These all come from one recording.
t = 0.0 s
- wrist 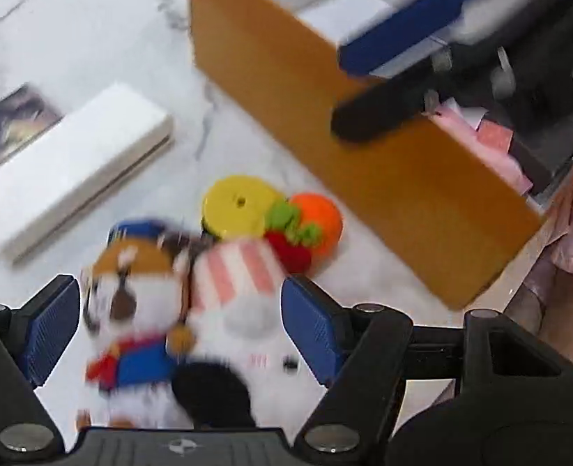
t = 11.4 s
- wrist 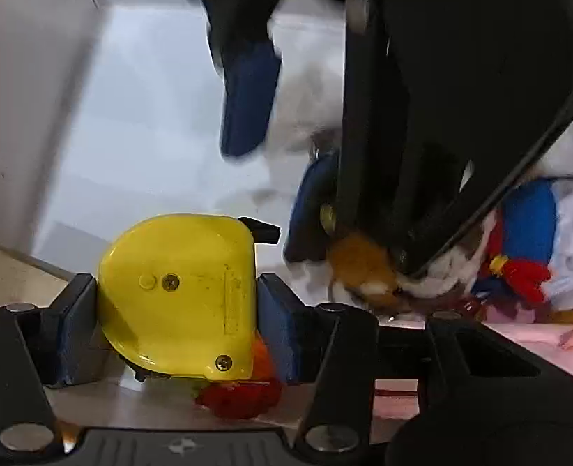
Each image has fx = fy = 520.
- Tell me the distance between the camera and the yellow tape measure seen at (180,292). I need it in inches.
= 5.2
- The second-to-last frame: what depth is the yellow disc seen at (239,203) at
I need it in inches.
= 13.3
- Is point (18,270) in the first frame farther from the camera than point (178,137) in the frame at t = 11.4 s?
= yes
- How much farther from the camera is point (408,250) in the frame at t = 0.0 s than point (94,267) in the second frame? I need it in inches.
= 4.3
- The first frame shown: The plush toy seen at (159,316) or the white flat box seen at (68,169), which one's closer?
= plush toy
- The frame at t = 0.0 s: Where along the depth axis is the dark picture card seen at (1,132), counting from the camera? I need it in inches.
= 13.3
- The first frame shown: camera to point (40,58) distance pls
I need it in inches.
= 16.2
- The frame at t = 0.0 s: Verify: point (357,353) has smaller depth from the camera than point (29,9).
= yes
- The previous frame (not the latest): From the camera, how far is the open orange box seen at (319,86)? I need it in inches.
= 12.2
